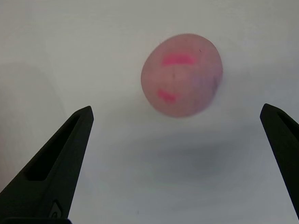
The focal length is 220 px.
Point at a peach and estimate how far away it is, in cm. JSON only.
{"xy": [182, 75], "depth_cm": 20.9}
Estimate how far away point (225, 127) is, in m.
0.223
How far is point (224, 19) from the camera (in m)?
0.205
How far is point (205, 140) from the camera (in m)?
0.227
